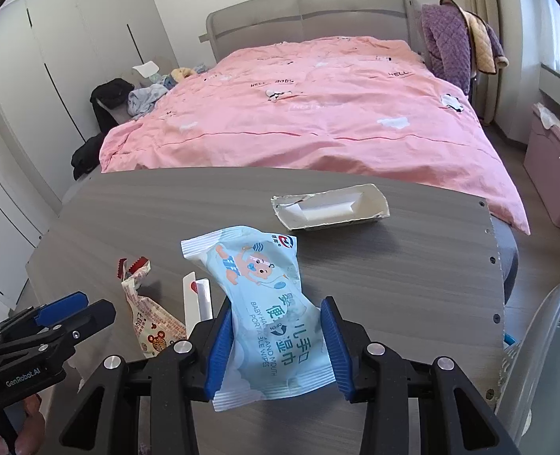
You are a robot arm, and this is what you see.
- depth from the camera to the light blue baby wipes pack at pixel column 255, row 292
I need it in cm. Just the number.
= 11.3
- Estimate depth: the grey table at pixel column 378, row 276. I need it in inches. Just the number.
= 6.6
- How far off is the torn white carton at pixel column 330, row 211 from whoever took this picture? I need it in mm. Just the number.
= 181
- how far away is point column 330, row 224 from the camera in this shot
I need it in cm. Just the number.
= 17.7
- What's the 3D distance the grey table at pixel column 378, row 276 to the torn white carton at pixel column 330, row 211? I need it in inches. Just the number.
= 2.4
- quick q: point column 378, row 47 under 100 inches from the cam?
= yes
